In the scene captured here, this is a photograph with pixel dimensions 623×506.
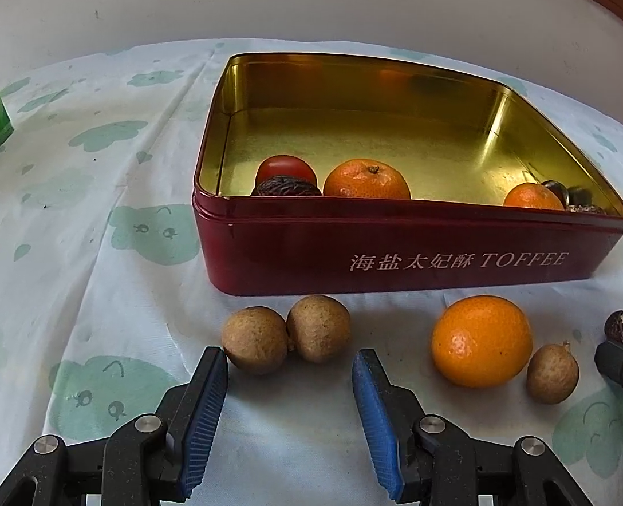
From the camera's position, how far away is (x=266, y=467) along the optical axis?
0.101 m

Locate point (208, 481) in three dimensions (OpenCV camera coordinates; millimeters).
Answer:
(-33, 76, 95)

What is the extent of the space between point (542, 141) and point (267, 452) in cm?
27.5

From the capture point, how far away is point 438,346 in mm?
122

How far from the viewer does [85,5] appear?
426 mm

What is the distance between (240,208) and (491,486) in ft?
0.362

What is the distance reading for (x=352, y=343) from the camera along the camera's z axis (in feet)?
0.449

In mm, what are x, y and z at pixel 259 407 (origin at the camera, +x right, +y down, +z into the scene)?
(-18, 55, 116)

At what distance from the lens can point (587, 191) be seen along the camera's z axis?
181 millimetres

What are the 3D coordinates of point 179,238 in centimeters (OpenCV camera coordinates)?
(-6.6, -0.8, 16.7)

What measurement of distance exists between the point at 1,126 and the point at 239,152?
25.6 cm

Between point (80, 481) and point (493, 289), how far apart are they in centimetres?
18.4

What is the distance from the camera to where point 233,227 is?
12.0 centimetres

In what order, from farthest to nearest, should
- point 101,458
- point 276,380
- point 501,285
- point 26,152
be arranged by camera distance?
point 26,152, point 501,285, point 276,380, point 101,458

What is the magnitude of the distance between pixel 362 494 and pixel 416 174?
189mm

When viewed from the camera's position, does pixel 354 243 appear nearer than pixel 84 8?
Yes

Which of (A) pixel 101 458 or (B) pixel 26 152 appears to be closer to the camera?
(A) pixel 101 458

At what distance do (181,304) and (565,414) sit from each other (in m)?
0.181

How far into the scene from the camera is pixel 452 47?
52.0 centimetres

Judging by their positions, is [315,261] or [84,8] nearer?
[315,261]

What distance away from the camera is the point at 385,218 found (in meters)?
0.123

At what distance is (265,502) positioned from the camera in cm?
9.3

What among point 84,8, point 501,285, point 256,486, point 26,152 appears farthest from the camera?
point 84,8
